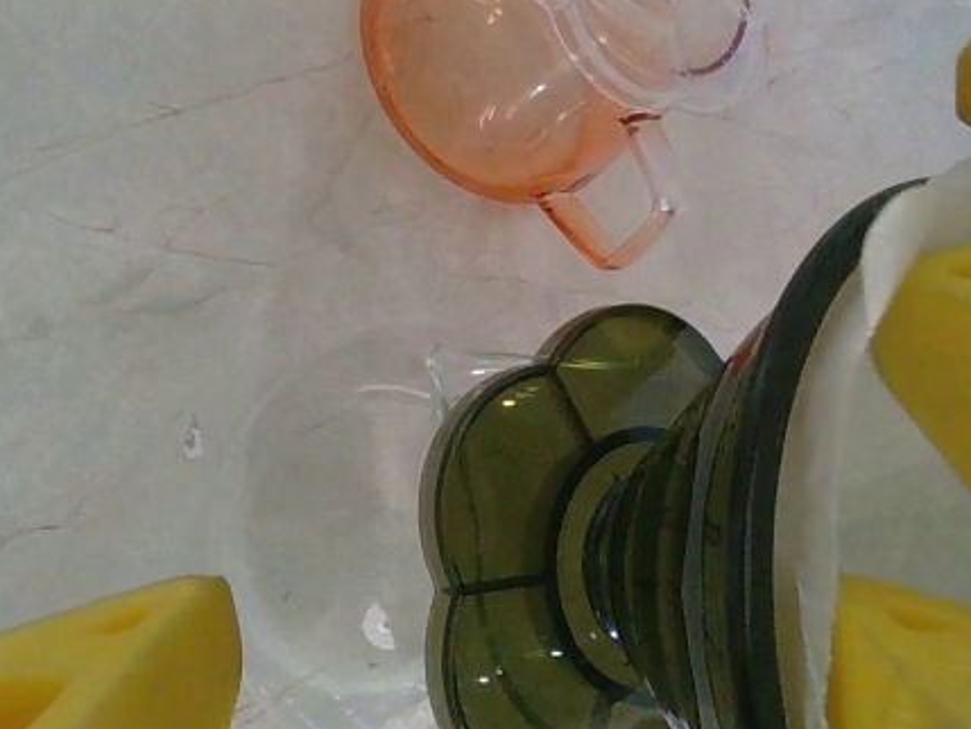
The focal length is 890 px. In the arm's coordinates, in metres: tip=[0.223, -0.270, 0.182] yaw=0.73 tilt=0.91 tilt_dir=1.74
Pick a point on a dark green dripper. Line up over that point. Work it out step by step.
Dark green dripper: pixel (566, 578)
Spot straight below the gripper: (143, 578)
Offset right in the picture ≈ 0.043 m
Offset up in the picture ≈ 0.002 m
Picture right, in the arm's axes = (cos(yaw), sin(yaw)) = (cos(0.73), sin(0.73)) = (0.745, 0.667)
Picture up, in the arm's axes = (-sin(yaw), cos(yaw)) = (-0.667, 0.745)
Move = offset right * picture right + offset up * picture up = 0.043 * (0.745, 0.667) + 0.002 * (-0.667, 0.745) = (0.031, 0.030) m
Target = tip + move = (0.223, -0.270) + (0.031, 0.030) = (0.254, -0.240) m
Distance to move = sqrt(0.031^2 + 0.030^2) = 0.043 m
Lined up before the move (within 0.02 m)? 0.043 >= 0.02, so no
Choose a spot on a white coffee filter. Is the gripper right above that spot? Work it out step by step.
White coffee filter: pixel (940, 227)
Spot straight below the gripper: (143, 578)
Offset right in the picture ≈ 0.040 m
Offset up in the picture ≈ 0.042 m
Picture right, in the arm's axes = (cos(yaw), sin(yaw)) = (cos(0.73), sin(0.73)) = (0.745, 0.667)
Picture up, in the arm's axes = (-sin(yaw), cos(yaw)) = (-0.667, 0.745)
Move = offset right * picture right + offset up * picture up = 0.040 * (0.745, 0.667) + 0.042 * (-0.667, 0.745) = (0.002, 0.058) m
Target = tip + move = (0.223, -0.270) + (0.002, 0.058) = (0.225, -0.212) m
Distance to move = sqrt(0.002^2 + 0.058^2) = 0.058 m
Lined up (within 0.02 m)? 0.058 >= 0.02, so no
